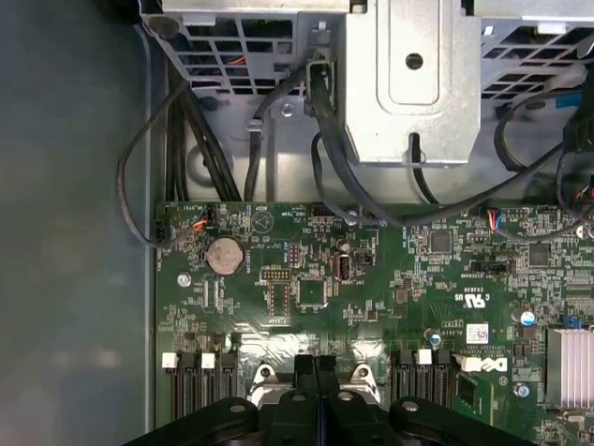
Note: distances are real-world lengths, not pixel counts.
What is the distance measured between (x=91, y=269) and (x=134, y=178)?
0.188ft

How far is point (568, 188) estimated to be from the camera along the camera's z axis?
0.731ft

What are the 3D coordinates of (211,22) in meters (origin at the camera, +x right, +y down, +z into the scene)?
(-0.031, -0.073, 0.135)

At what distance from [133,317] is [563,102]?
0.257m

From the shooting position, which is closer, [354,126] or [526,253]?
[354,126]

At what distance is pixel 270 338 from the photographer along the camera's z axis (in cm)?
21.0

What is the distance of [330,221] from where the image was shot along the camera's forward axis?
212 mm

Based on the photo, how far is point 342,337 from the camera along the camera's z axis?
0.211 m

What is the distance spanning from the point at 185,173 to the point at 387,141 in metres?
0.138

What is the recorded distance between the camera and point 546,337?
0.702 feet

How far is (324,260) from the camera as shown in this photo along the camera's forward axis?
21.1 centimetres

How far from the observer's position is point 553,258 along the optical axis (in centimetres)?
21.5

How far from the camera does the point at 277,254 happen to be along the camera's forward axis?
0.211m

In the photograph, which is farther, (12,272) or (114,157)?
(114,157)

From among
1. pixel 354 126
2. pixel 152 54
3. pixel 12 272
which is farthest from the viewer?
pixel 152 54

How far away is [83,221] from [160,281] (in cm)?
7.7

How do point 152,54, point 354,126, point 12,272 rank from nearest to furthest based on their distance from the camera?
point 12,272 → point 354,126 → point 152,54

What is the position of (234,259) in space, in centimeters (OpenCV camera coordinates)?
(-3.4, 2.0, 20.4)

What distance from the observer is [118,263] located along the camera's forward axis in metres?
0.169

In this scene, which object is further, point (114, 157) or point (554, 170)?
point (554, 170)

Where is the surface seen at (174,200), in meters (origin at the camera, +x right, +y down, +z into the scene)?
(-0.074, -0.013, 0.223)

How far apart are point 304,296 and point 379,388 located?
0.068 meters

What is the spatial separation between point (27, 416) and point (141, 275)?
9.1cm
